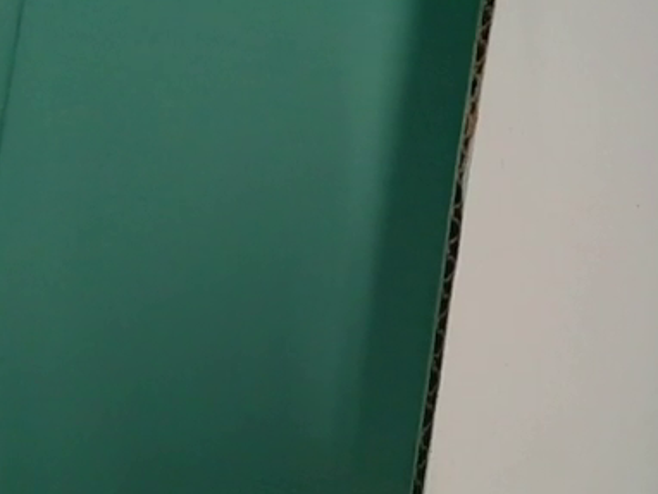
Along the camera's viewing axis, the point at (624,441) is 43.7cm out.
The image puts the point at (483,104) at a depth of 29.1cm.
From the camera's viewpoint, the closer of the point at (586,76) and the point at (627,241) is the point at (586,76).
